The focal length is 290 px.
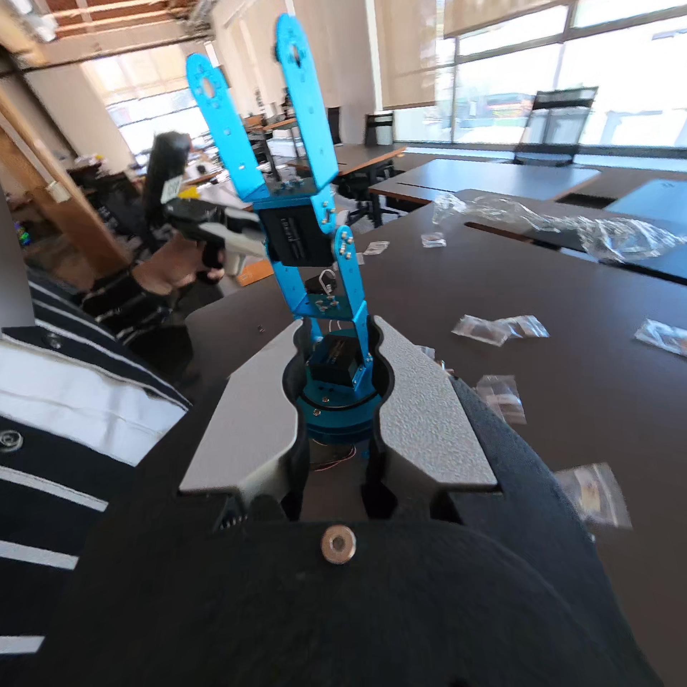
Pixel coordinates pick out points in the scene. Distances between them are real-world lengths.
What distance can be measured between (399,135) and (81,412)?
5.705m

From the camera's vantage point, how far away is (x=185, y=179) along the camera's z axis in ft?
10.961

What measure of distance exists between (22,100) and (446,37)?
275.37 inches

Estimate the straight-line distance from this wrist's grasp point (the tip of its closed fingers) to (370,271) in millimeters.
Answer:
412

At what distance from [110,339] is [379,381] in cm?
32.6

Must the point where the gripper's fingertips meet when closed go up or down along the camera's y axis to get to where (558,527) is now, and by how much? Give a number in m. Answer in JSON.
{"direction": "down", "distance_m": 0.049}

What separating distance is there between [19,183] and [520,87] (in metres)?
4.753

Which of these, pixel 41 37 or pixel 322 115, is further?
pixel 41 37

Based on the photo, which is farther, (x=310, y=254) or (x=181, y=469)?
(x=310, y=254)

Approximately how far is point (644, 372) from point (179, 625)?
41.4 centimetres

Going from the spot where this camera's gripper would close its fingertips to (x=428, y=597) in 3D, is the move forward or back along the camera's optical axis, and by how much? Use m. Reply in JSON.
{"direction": "back", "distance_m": 0.109}

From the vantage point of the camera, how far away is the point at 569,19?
8.137 ft

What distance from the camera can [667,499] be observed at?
0.215m

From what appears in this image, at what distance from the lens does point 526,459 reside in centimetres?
6.8

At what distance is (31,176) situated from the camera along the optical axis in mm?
2332

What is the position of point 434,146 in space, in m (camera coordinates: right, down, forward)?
(1.323, -2.850, 4.170)

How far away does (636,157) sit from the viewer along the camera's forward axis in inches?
99.57

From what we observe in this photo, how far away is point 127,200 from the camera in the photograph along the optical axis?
3.730m

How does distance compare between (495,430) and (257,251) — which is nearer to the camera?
(495,430)

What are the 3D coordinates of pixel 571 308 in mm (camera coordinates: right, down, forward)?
(297, -46, 376)

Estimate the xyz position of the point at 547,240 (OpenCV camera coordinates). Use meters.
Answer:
(0.355, -0.178, 0.502)

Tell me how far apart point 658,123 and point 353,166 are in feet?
8.309

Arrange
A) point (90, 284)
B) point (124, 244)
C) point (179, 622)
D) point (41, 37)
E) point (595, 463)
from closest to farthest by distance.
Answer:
point (179, 622), point (595, 463), point (90, 284), point (124, 244), point (41, 37)

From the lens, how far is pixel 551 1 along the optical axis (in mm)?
2474

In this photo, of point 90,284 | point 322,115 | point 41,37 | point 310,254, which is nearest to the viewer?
point 322,115

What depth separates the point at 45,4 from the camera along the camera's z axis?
13.134 feet

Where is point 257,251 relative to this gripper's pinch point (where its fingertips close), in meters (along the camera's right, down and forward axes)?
(-0.109, -0.105, 0.217)
